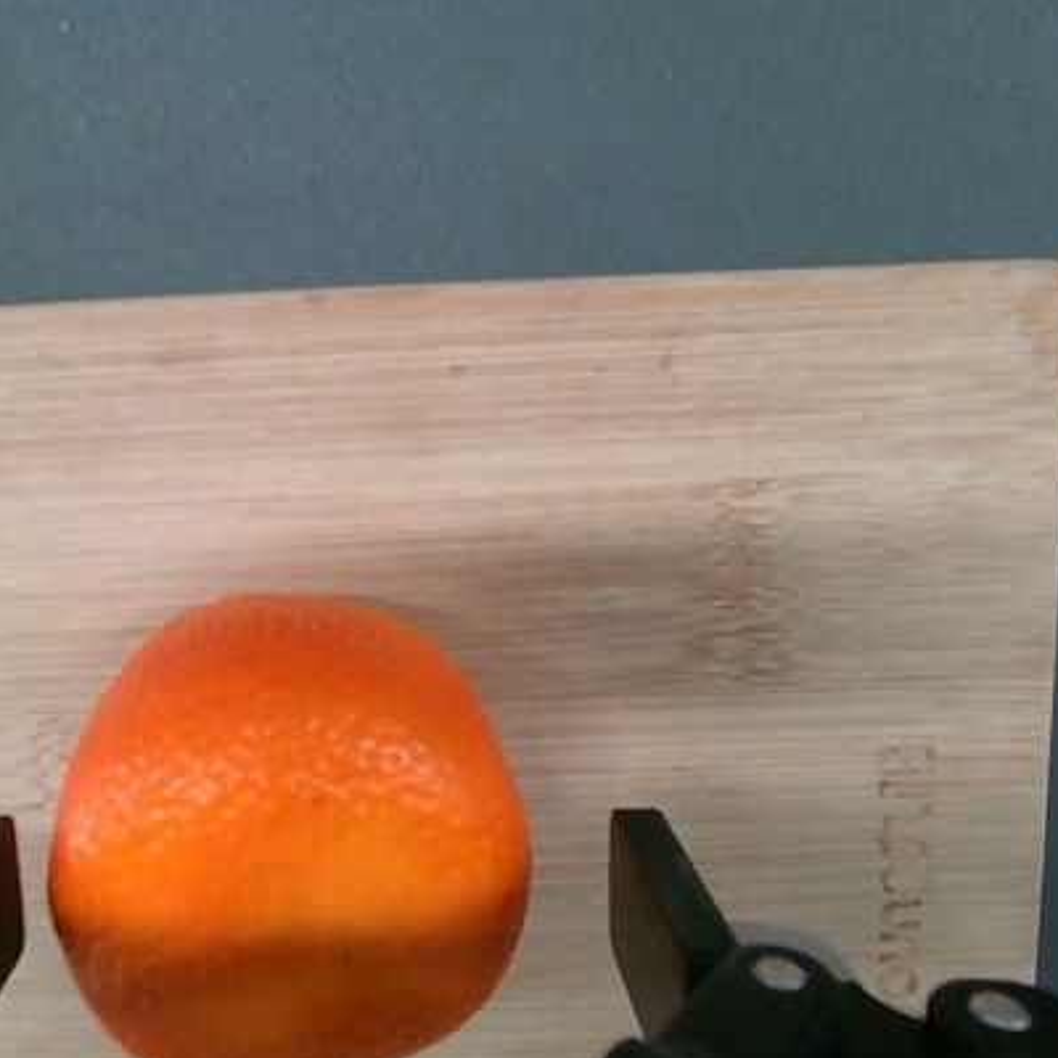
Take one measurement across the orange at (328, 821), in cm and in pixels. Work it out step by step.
Actual size ~ 6.2 cm
Opposite edges: (59, 932), (500, 752)
Apparent size = sqrt((500 - 59)**2 + (932 - 752)**2) = 476 px
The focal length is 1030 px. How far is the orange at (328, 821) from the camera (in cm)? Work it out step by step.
Distance from the camera = focal length * actual size / apparent size = 1030 * 6.2 / 476 = 13.4 cm
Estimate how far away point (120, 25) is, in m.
0.178
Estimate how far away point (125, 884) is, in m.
0.127
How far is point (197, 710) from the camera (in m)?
0.132
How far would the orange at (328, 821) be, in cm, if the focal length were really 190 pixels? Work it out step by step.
Distance from the camera = focal length * actual size / apparent size = 190 * 6.2 / 476 = 2.5 cm
